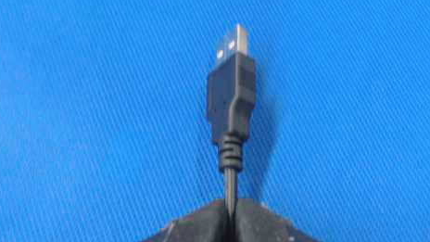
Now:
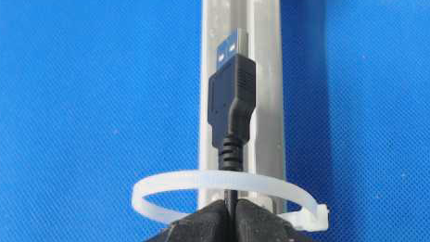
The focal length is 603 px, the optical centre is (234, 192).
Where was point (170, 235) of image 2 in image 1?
on the gripper
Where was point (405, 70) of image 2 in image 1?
out of view
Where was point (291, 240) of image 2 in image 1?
on the gripper
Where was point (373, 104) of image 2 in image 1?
out of view
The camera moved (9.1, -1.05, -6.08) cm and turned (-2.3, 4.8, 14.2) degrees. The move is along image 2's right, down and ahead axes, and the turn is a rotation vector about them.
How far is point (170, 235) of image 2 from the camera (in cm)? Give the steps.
Same point in image 1: it moves with the camera, so can't triangulate
Depth by eye ≈ 11.9 cm
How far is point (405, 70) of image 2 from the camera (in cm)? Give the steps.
Same point in image 1: out of view, so can't triangulate
Depth by eye ≈ 24.6 cm
